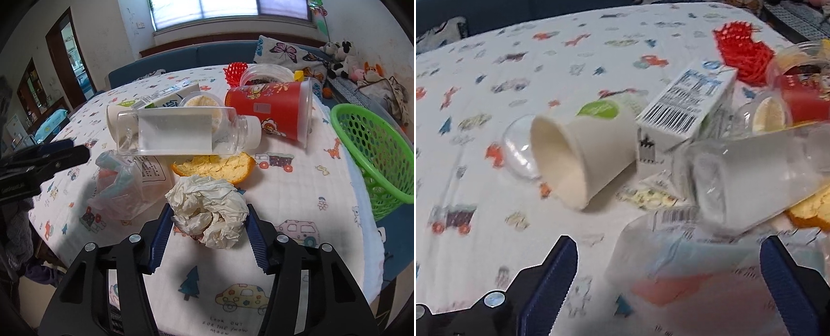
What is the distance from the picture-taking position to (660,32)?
0.45 meters

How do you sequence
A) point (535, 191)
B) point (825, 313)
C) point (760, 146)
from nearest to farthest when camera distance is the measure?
point (825, 313) < point (760, 146) < point (535, 191)

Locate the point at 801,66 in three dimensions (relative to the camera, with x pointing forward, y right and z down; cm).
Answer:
(24.6, 17.5, -10.2)

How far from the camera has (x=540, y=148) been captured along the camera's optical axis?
0.724ft

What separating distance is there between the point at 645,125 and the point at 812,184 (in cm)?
13.6

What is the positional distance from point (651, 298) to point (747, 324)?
5.5cm

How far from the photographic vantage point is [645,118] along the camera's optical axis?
19.3cm

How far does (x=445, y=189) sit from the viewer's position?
249 millimetres

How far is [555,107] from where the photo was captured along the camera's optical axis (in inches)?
12.58

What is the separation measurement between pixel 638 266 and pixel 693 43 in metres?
0.37

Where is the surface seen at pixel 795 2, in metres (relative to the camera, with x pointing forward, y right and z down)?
(1.023, 0.750, -0.756)

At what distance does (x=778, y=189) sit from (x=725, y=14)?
18.90 inches

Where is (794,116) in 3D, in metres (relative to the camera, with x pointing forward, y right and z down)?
(0.235, 0.154, -0.047)

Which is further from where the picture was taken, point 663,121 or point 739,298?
point 663,121

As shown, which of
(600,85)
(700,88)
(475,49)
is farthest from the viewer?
(475,49)

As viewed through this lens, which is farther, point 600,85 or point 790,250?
point 600,85

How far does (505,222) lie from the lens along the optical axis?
0.22 meters

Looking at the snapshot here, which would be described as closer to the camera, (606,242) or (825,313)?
(825,313)

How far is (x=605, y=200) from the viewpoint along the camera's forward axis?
0.23 metres

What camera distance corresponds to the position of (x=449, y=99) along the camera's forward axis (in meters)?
0.36

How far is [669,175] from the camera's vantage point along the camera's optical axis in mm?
214

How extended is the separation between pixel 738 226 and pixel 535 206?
0.15 meters

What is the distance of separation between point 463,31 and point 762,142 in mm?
1331
